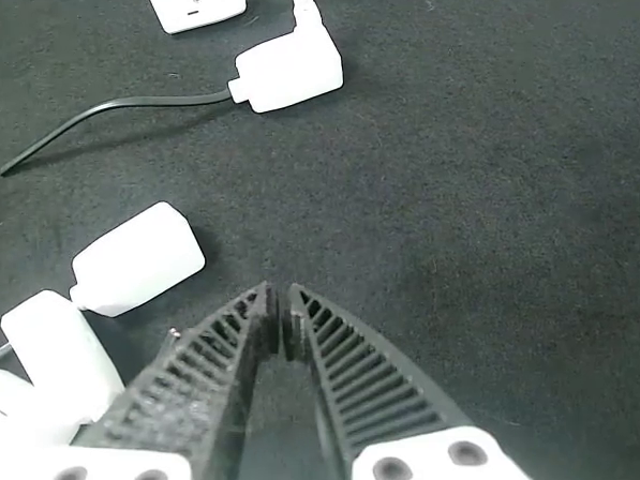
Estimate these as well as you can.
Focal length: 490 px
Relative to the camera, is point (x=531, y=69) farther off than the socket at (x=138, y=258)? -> yes
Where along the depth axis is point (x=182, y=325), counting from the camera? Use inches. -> Somewhere near 8.1 in.
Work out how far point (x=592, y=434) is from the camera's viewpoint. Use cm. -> That's 17.0 cm.
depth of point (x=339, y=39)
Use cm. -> Point (x=339, y=39) sits about 26.3 cm away.
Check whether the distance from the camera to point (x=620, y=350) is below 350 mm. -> yes
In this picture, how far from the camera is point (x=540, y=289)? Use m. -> Point (x=540, y=289) sits about 0.193 m away.
